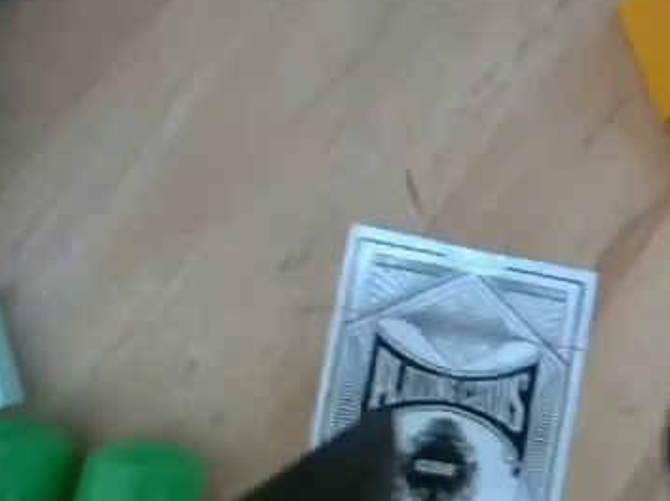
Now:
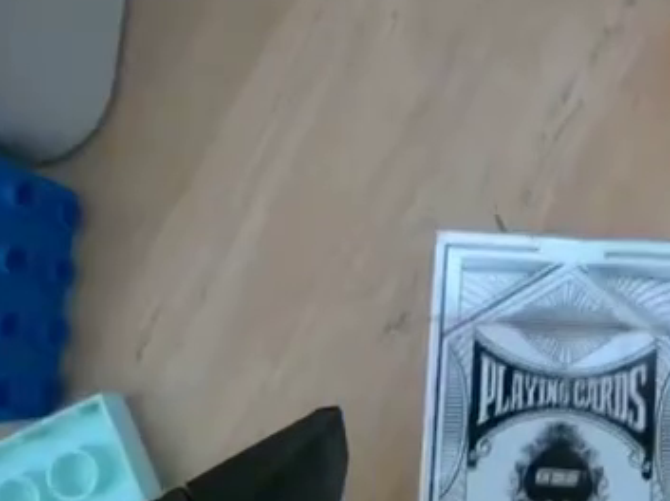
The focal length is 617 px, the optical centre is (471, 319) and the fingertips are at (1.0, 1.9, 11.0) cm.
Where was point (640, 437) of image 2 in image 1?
[515, 438]
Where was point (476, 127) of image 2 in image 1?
[402, 90]
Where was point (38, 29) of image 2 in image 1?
out of view
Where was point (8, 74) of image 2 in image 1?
out of view
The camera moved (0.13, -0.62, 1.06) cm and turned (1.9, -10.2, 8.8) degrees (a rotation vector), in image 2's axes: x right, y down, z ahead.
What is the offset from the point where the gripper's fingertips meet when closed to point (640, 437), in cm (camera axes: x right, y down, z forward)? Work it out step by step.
Match in image 1: (515, 438)
Lens distortion: small
With the camera's turn undone = (515, 438) rotated by (-1.9, 10.2, -8.8) degrees = (649, 446)
Disparity in x = 649 - 640 = 9 px, too small to triangulate
Depth by eye ≈ 14.5 cm
Right of the camera = (x - centre x) * depth / focal length = (640 - 471) * 14.5 / 617 = 4.0 cm
Down from the camera = (y - centre y) * depth / focal length = (437 - 319) * 14.5 / 617 = 2.8 cm
Offset = (right, down, depth) - fingertips = (4.0, 2.8, 14.5) - (1.0, 1.9, 11.0) = (3.0, 0.9, 3.5) cm
Between the fingers? no
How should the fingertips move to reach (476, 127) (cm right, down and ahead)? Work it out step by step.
Match in image 1: (402, 90)
Lens distortion: small
With the camera's turn undone = (402, 90) rotated by (-1.9, 10.2, -8.8) degrees = (480, 119)
Disparity in y = 119 - 127 = -8 px, too small to triangulate
Depth by eye ≈ 16.9 cm
Right of the camera = (x - centre x) * depth / focal length = (476 - 471) * 16.9 / 617 = 0.1 cm
Down from the camera = (y - centre y) * depth / focal length = (127 - 319) * 16.9 / 617 = -5.3 cm
Offset = (right, down, depth) - fingertips = (0.1, -5.3, 16.9) - (1.0, 1.9, 11.0) = (-0.9, -7.2, 5.9) cm
Between the fingers? no
